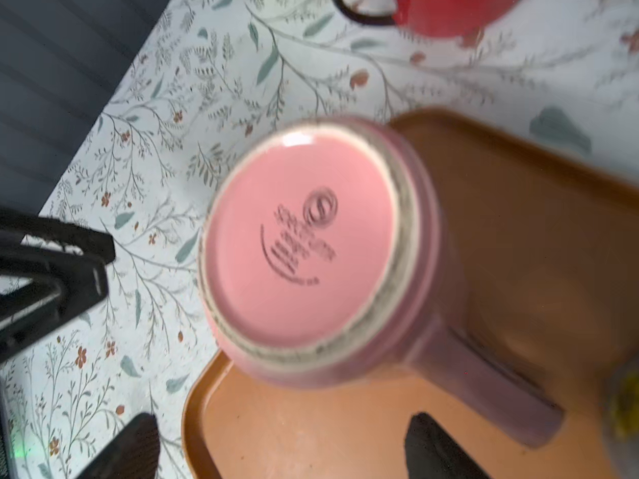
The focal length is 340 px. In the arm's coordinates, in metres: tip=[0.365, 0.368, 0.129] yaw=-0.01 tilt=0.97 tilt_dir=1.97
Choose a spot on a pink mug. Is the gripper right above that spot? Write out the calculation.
Pink mug: at (332, 285)
Where the gripper would land: (384, 408)
Error right in the image: about 0.019 m (as if seen from straight overhead; perspective puts the point's pixel left of the landing spot)
Error up in the image: about 0.036 m
Image right, in the arm's axes = (cos(yaw), sin(yaw)) = (cos(-0.01), sin(-0.01)) = (1.000, -0.010)
Image up, in the arm's axes = (-sin(yaw), cos(yaw)) = (0.010, 1.000)
Move = error right * image right + error up * image up = 0.019 * (1.000, -0.010) + 0.036 * (0.010, 1.000) = (0.019, 0.036) m
Goal = tip + move = (0.365, 0.368) + (0.019, 0.036) = (0.384, 0.404) m
Distance to move = sqrt(0.019^2 + 0.036^2) = 0.041 m
Lined up (within 0.02 m)? 0.041 >= 0.02, so no
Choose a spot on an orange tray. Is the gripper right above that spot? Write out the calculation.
Orange tray: at (594, 265)
Where the gripper would land: (384, 408)
Error right in the image: about 0.103 m
Error up in the image: about 0.057 m
Image right, in the arm's axes = (cos(yaw), sin(yaw)) = (cos(-0.01), sin(-0.01)) = (1.000, -0.010)
Image up, in the arm's axes = (-sin(yaw), cos(yaw)) = (0.010, 1.000)
Move = error right * image right + error up * image up = 0.103 * (1.000, -0.010) + 0.057 * (0.010, 1.000) = (0.104, 0.056) m
Goal = tip + move = (0.365, 0.368) + (0.104, 0.056) = (0.469, 0.424) m
Distance to move = sqrt(0.104^2 + 0.056^2) = 0.118 m
Lined up (within 0.02 m)? 0.118 >= 0.02, so no
